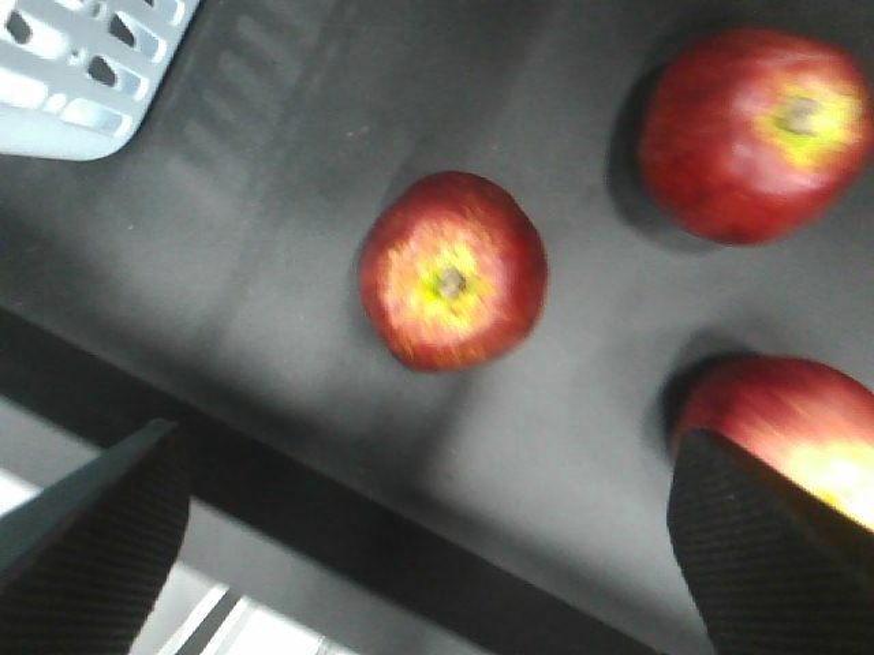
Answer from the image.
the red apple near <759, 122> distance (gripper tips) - 18cm
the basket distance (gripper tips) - 20cm
